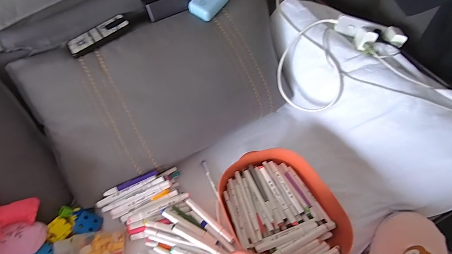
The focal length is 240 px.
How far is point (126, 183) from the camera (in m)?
0.583
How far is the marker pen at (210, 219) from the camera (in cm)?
57.7
